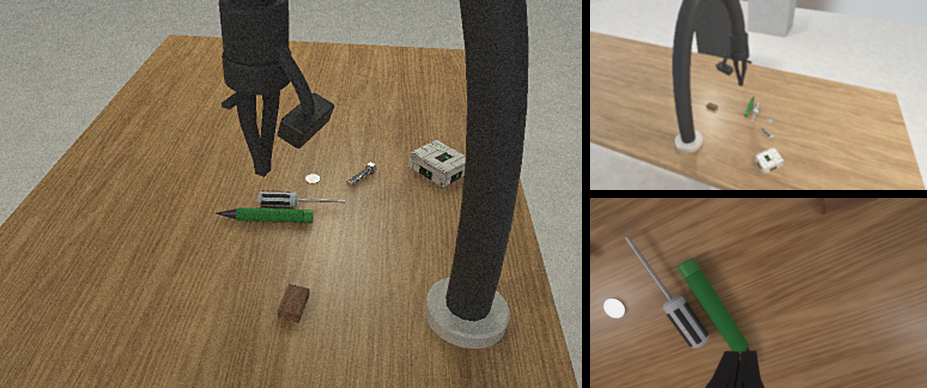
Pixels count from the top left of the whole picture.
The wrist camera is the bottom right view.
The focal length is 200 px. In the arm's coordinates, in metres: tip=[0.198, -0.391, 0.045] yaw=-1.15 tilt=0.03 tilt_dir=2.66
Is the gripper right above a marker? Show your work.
Marker: at (712, 305)
Going straight down, the gripper lands at: (753, 293)
Gap right in the picture ≈ -0.038 m
Gap up in the picture ≈ -0.006 m
Picture right, in the arm's axes = (cos(yaw), sin(yaw)) = (cos(-1.15), sin(-1.15)) = (0.408, -0.913)
Picture up, in the arm's axes = (-sin(yaw), cos(yaw)) = (0.913, 0.408)
Move = gap right * picture right + gap up * picture up = -0.038 * (0.408, -0.913) + (-0.006) * (0.913, 0.408) = (-0.021, 0.032) m
Target = tip + move = (0.198, -0.391) + (-0.021, 0.032) = (0.177, -0.359) m
Distance to move = sqrt((-0.021)^2 + 0.032^2) = 0.038 m
Lined up (within 0.02 m)? 0.038 >= 0.02, so no
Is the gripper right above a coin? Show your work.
Coin: at (615, 308)
Going straight down, the gripper lands at: (753, 293)
Gap right in the picture ≈ -0.147 m
Gap up in the picture ≈ -0.015 m
Picture right, in the arm's axes = (cos(yaw), sin(yaw)) = (cos(-1.15), sin(-1.15)) = (0.408, -0.913)
Picture up, in the arm's axes = (-sin(yaw), cos(yaw)) = (0.913, 0.408)
Move = gap right * picture right + gap up * picture up = -0.147 * (0.408, -0.913) + (-0.015) * (0.913, 0.408) = (-0.074, 0.128) m
Target = tip + move = (0.198, -0.391) + (-0.074, 0.128) = (0.124, -0.263) m
Distance to move = sqrt((-0.074)^2 + 0.128^2) = 0.148 m
Lined up (within 0.02 m)? 0.148 >= 0.02, so no
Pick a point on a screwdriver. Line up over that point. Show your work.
Screwdriver: at (678, 310)
Going straight down, the gripper lands at: (753, 293)
Gap right in the picture ≈ -0.070 m
Gap up in the picture ≈ -0.010 m
Picture right, in the arm's axes = (cos(yaw), sin(yaw)) = (cos(-1.15), sin(-1.15)) = (0.408, -0.913)
Picture up, in the arm's axes = (-sin(yaw), cos(yaw)) = (0.913, 0.408)
Move = gap right * picture right + gap up * picture up = -0.070 * (0.408, -0.913) + (-0.010) * (0.913, 0.408) = (-0.038, 0.060) m
Target = tip + move = (0.198, -0.391) + (-0.038, 0.060) = (0.160, -0.331) m
Distance to move = sqrt((-0.038)^2 + 0.060^2) = 0.071 m
Lined up to begin with (within 0.02 m)? 0.071 >= 0.02, so no
